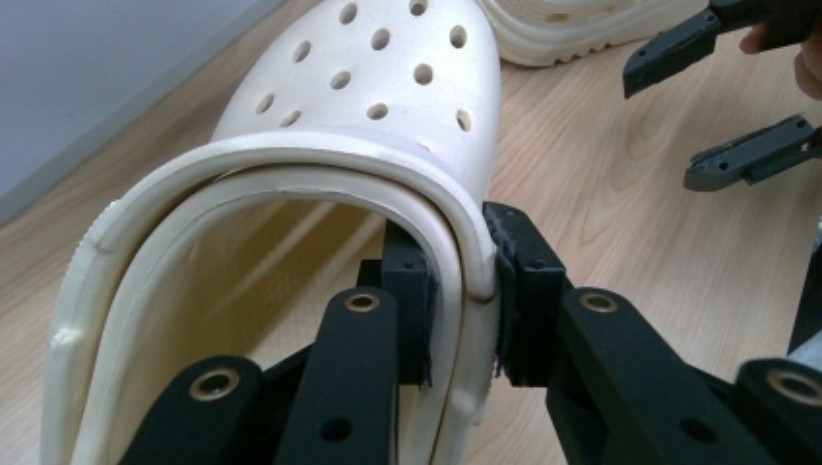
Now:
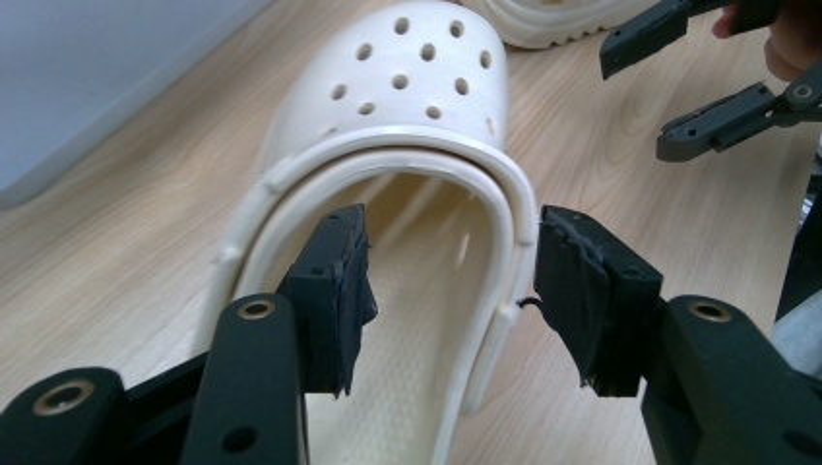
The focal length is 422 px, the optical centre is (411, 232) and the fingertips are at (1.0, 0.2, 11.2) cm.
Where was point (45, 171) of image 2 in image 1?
[18, 197]
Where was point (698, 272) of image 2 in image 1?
[706, 306]
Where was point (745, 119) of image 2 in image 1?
[781, 152]
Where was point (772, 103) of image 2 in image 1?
[810, 137]
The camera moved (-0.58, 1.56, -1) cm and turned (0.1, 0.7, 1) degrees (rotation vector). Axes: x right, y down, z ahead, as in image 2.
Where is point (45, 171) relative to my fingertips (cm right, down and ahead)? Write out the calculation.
Match in image 1: (18, 197)
Lens distortion: small
Without the rotation = (18, 197) rotated by (-0.1, -0.7, -1) degrees = (8, 204)
Parallax in x = 8 - 45 = -37 px
Pixels from centre = 8 - 411 = -403 px
Depth = (focal length × move right - pixels from centre × move ahead) / parallax = (422 × (-0.58) - (-403) × (-1)) / (-37) = (-244.76 - 403) / (-37) = -647.76 / (-37) = 17.5 cm
Right of the camera = (x - centre x) × depth / focal length = (45 - 411) × 17.5 / 422 = -15.2 cm
Down from the camera = (y - centre y) × depth / focal length = (171 - 232) × 17.5 / 422 = -2.5 cm
From the fingertips = (right, down, depth) - fingertips = (-15.2, -2.5, 17.5) - (1.0, 0.2, 11.2) = (-16.2, -2.7, 6.3) cm
Is that point where the fingertips would close? no
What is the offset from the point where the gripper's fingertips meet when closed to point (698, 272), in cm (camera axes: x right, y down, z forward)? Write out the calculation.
Match in image 1: (706, 306)
Lens distortion: small
Without the rotation = (706, 306) rotated by (-0.1, -0.7, -1) degrees = (700, 301)
Parallax in y = 301 - 272 = 29 px
Pixels from centre = 301 - 232 = 69 px
Depth = (focal length × move down - pixels from centre × move ahead) / parallax = (422 × 1.56 - 69 × (-1)) / 29 = (658.32 - (-69)) / 29 = 727.32 / 29 = 25.1 cm
Right of the camera ≈ 17.3 cm
Down from the camera ≈ 2.4 cm
From the fingertips = (right, down, depth) - fingertips = (17.3, 2.4, 25.1) - (1.0, 0.2, 11.2) = (16.3, 2.2, 13.9) cm
Is that point where the fingertips would close? no
